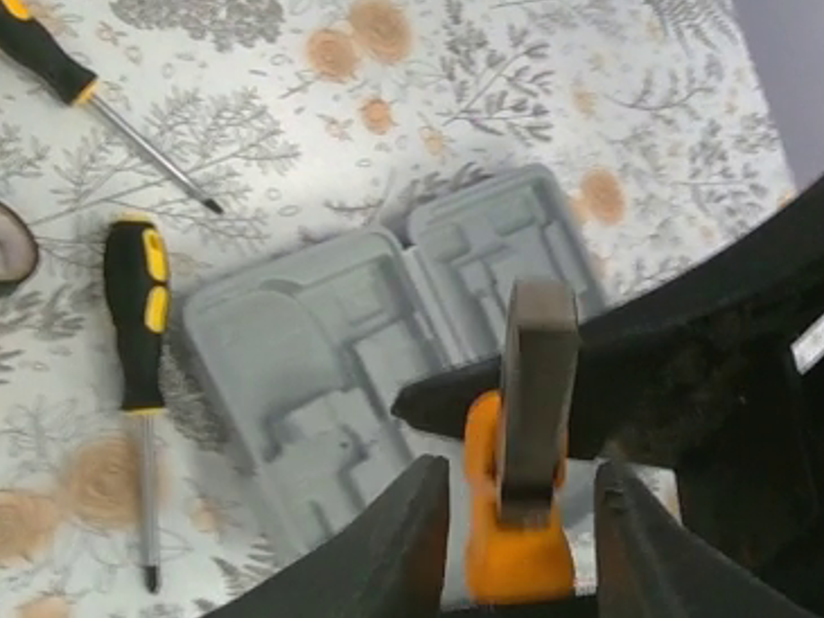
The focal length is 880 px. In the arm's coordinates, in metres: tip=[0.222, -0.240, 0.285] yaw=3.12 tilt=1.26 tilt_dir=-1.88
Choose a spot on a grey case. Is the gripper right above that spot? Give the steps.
Grey case: at (310, 339)
Where the gripper would land: (516, 473)
Offset right in the picture ≈ 0.085 m (as if seen from straight overhead; perspective puts the point's pixel left of the landing spot)
Offset up in the picture ≈ 0.099 m
Picture right, in the arm's axes = (cos(yaw), sin(yaw)) = (cos(3.12), sin(3.12)) = (-1.000, 0.022)
Picture up, in the arm's axes = (-sin(yaw), cos(yaw)) = (-0.022, -1.000)
Move = offset right · picture right + offset up · picture up = 0.085 · (-1.000, 0.022) + 0.099 · (-0.022, -1.000) = (-0.087, -0.097) m
Goal = tip + move = (0.222, -0.240) + (-0.087, -0.097) = (0.135, -0.337) m
Distance to move = √((-0.087)² + (-0.097)²) = 0.130 m
Lined up (within 0.02 m)? 0.130 ≥ 0.02, so no
